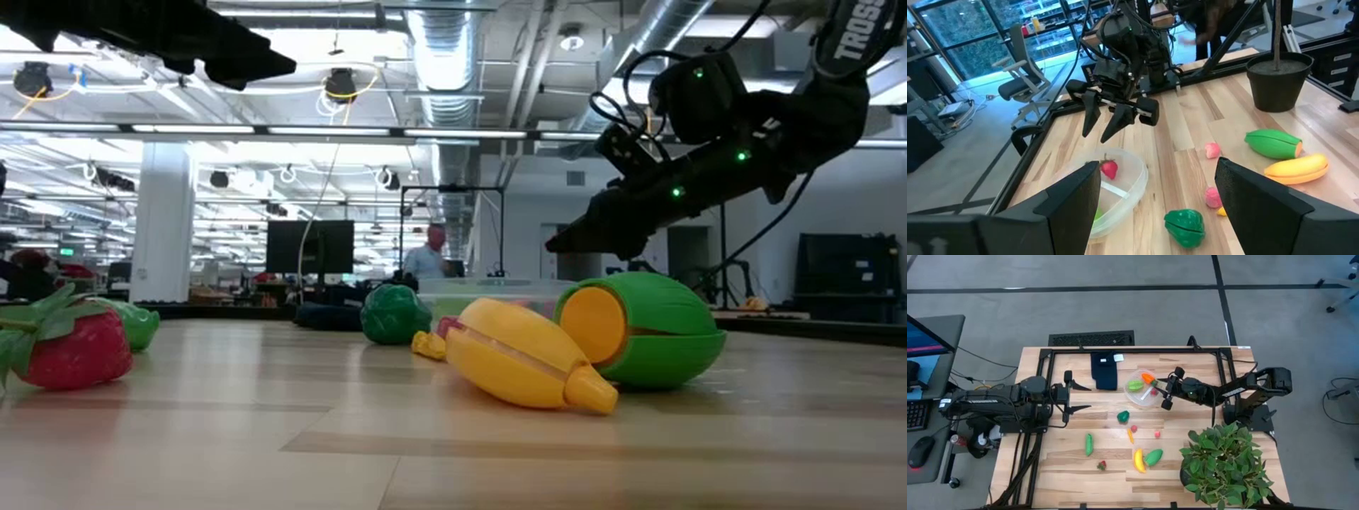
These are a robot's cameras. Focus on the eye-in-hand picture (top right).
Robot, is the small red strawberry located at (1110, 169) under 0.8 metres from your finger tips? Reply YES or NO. YES
